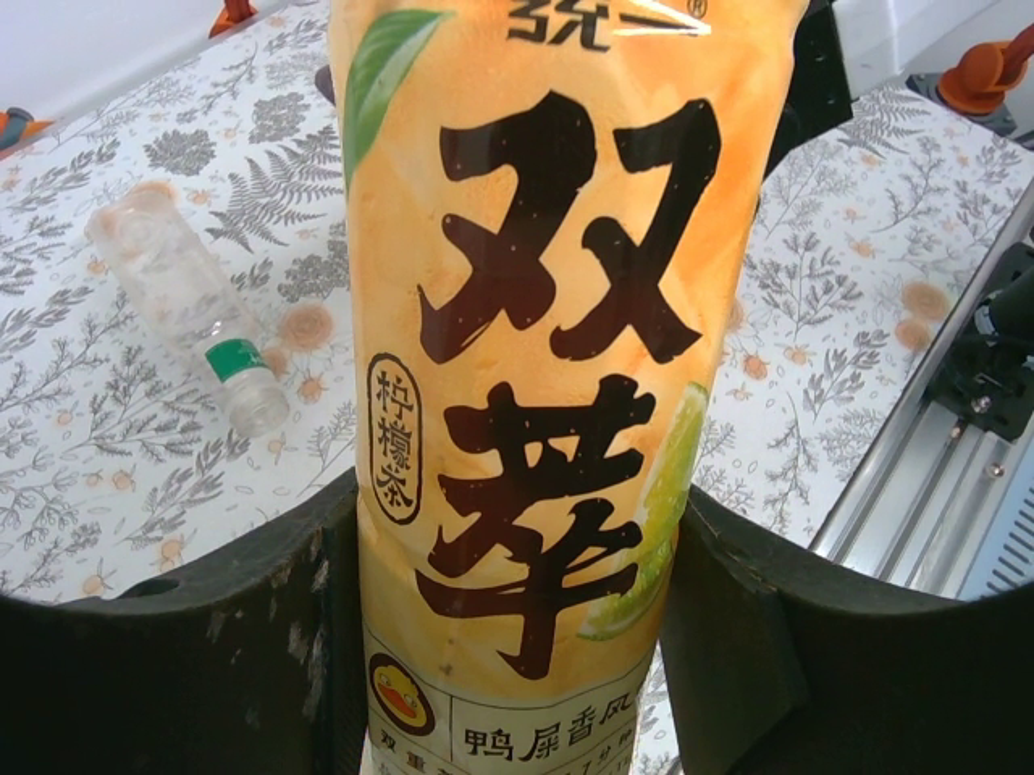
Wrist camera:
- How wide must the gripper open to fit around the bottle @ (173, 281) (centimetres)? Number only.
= 6.3
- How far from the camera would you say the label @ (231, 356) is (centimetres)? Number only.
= 41.0
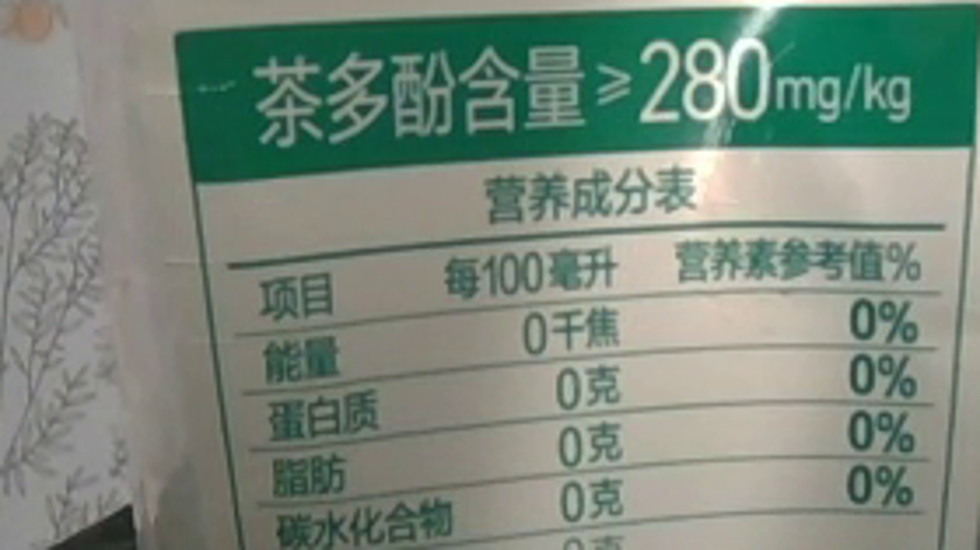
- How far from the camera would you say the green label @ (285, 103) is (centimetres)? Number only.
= 6.8
